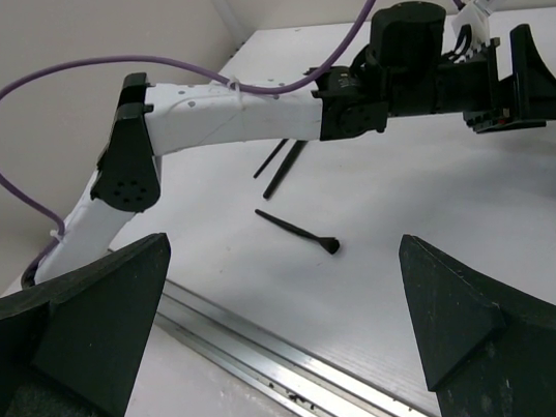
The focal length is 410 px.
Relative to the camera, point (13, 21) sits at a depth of 0.75 m.
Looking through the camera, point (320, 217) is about 0.61 m away.
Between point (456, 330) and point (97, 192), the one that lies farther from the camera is point (97, 192).
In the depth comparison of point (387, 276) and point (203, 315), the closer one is point (387, 276).
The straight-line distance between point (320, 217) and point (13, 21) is 0.67 m.
